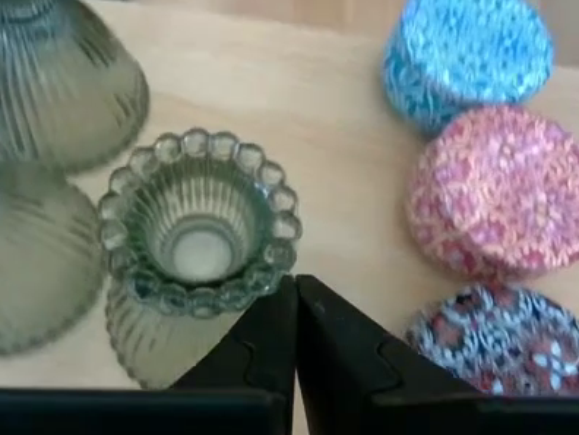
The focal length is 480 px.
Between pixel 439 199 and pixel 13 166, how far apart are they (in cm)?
13.8

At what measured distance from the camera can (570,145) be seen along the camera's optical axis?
0.176 m

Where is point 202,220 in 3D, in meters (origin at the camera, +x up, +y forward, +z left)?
(-0.001, 0.111, 0.021)

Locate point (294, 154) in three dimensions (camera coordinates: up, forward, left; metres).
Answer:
(0.027, 0.201, -0.002)

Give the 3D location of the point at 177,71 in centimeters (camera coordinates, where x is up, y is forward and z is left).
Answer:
(6.5, 20.7, 5.0)

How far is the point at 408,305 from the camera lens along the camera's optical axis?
0.184m

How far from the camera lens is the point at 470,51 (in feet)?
0.609

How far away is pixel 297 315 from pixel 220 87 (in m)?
0.148

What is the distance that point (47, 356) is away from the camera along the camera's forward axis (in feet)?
0.508

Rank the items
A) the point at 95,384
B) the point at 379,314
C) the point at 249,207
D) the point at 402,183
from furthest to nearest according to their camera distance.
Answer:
the point at 402,183, the point at 379,314, the point at 95,384, the point at 249,207

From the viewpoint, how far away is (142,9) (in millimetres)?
216

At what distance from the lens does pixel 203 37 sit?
21.6 cm

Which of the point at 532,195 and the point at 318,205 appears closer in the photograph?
the point at 532,195

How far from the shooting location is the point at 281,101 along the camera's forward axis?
21.0 centimetres

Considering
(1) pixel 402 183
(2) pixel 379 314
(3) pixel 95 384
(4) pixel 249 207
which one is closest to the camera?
(4) pixel 249 207

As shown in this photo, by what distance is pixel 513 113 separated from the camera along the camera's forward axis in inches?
6.93

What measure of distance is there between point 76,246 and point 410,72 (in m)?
0.140

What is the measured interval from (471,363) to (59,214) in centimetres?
13.4

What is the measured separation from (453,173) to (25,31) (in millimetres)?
146

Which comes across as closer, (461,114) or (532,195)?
(532,195)

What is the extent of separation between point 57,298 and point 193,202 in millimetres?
73

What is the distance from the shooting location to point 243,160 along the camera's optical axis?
109mm

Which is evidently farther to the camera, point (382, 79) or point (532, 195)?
point (382, 79)
